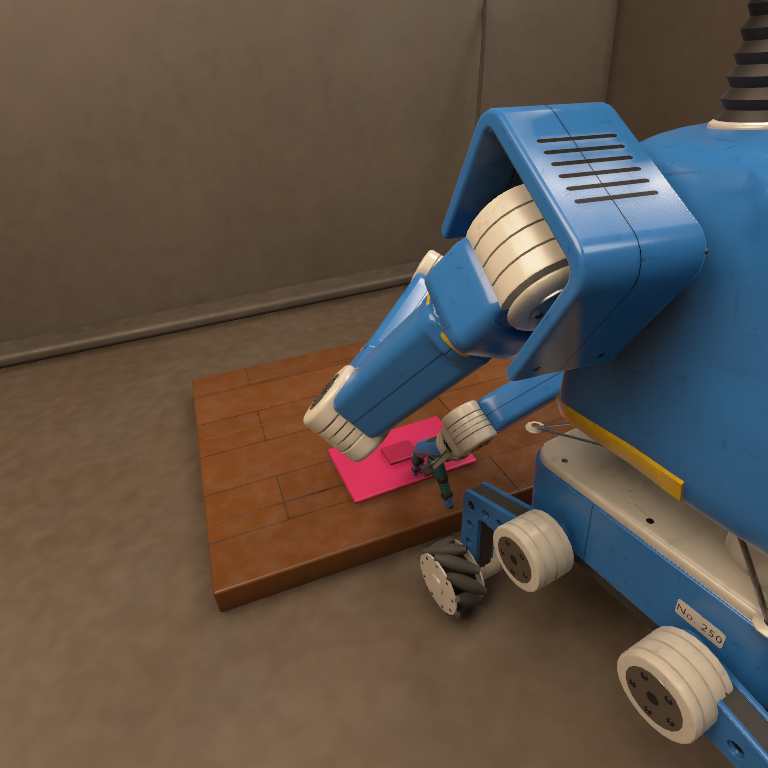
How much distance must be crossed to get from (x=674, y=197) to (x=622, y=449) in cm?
25.4

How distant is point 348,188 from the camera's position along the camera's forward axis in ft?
7.04

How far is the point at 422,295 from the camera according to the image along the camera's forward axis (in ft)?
2.67

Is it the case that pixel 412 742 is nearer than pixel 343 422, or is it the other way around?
pixel 343 422

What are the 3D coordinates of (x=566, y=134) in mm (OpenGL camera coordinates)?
(133, 182, -387)

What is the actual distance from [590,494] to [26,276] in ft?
6.72

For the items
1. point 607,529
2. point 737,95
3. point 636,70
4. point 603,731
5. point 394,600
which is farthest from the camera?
point 636,70

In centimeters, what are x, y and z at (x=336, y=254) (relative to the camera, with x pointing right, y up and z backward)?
(-20.2, 55.1, -225.8)

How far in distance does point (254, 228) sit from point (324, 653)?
5.496 ft

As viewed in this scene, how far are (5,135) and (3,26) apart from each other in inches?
11.98

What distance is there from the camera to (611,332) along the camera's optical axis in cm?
41.5

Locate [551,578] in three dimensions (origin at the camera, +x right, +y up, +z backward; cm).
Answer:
(21.0, -24.4, -66.6)

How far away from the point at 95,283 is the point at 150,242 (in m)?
0.26

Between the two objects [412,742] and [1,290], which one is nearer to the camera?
[412,742]

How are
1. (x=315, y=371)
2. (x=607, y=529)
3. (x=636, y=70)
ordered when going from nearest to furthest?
(x=607, y=529) < (x=315, y=371) < (x=636, y=70)

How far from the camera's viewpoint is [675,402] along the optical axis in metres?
0.45

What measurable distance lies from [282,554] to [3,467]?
0.88 m

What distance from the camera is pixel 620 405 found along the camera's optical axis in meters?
0.51

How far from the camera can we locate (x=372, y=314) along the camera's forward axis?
199.5cm

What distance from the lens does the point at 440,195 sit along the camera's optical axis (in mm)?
2295

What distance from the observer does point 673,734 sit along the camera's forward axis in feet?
1.71

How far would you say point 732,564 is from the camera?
54.0 cm

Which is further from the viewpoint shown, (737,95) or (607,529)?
(607,529)
